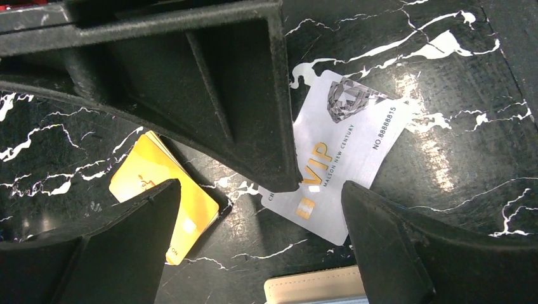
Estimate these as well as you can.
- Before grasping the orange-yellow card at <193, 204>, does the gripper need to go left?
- Yes.
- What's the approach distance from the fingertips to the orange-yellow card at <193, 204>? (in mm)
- 11 mm or so.
